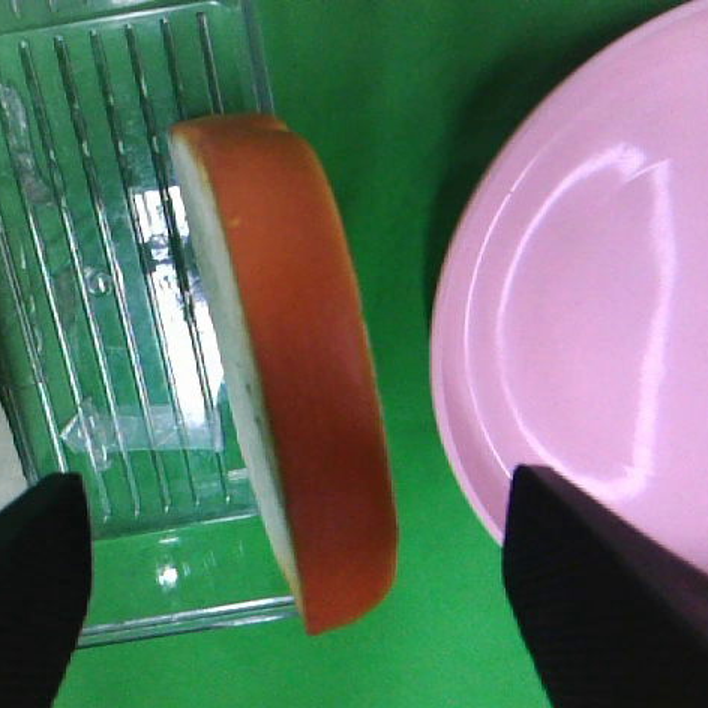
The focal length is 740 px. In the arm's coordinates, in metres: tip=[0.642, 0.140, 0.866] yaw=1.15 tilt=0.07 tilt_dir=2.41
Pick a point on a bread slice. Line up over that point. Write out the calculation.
Bread slice: pixel (276, 270)
Where the gripper would land: (295, 521)
Error right in the picture ≈ -0.004 m
Error up in the picture ≈ 0.040 m
Picture right, in the arm's axes = (cos(yaw), sin(yaw)) = (cos(1.15), sin(1.15)) = (0.408, 0.913)
Picture up, in the arm's axes = (-sin(yaw), cos(yaw)) = (-0.913, 0.408)
Move = error right × picture right + error up × picture up = -0.004 × (0.408, 0.913) + 0.040 × (-0.913, 0.408) = (-0.038, 0.013) m
Target = tip + move = (0.642, 0.140) + (-0.038, 0.013) = (0.604, 0.153) m
Length of the move = √((-0.038)² + 0.013²) = 0.040 m
Lined up to begin with (within 0.02 m)? 0.040 ≥ 0.02, so no
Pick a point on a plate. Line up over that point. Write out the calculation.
Plate: pixel (606, 315)
Where the gripper would land: (295, 521)
Error right in the picture ≈ 0.108 m
Error up in the picture ≈ -0.001 m
Picture right, in the arm's axes = (cos(yaw), sin(yaw)) = (cos(1.15), sin(1.15)) = (0.408, 0.913)
Picture up, in the arm's axes = (-sin(yaw), cos(yaw)) = (-0.913, 0.408)
Move = error right × picture right + error up × picture up = 0.108 × (0.408, 0.913) + (-0.001) × (-0.913, 0.408) = (0.045, 0.098) m
Target = tip + move = (0.642, 0.140) + (0.045, 0.098) = (0.687, 0.238) m
Length of the move = √(0.045² + 0.098²) = 0.108 m
Lined up to begin with (within 0.02 m)? 0.108 ≥ 0.02, so no
